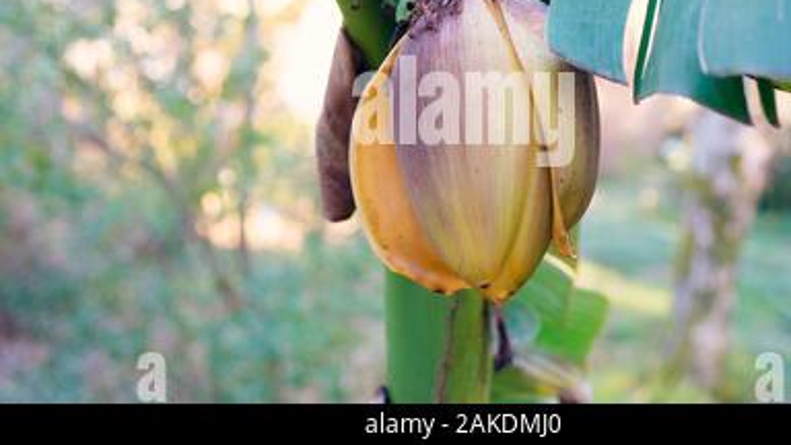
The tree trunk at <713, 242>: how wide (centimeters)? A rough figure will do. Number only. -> 17
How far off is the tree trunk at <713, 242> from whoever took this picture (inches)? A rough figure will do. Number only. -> 165
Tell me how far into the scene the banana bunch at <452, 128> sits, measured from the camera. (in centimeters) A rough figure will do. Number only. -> 102
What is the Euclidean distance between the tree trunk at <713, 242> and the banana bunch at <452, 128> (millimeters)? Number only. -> 3277
